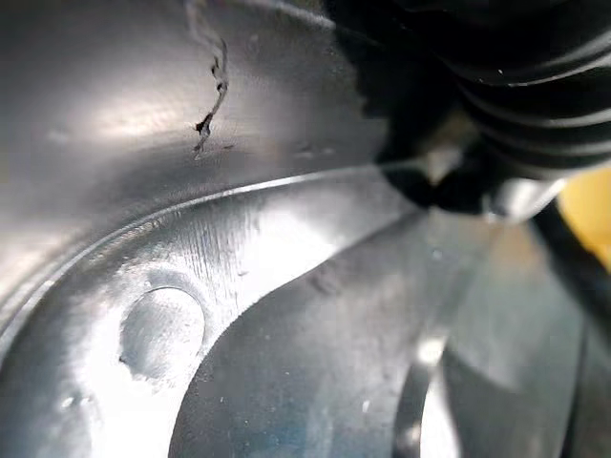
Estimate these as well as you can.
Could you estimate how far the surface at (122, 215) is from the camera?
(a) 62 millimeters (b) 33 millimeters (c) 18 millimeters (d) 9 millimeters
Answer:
(a) 62 millimeters
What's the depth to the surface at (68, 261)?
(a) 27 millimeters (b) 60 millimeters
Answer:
(b) 60 millimeters
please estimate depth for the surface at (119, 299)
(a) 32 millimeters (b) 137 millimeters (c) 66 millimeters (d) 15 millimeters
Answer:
(c) 66 millimeters
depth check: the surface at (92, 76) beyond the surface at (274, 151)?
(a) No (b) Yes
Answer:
(a) No
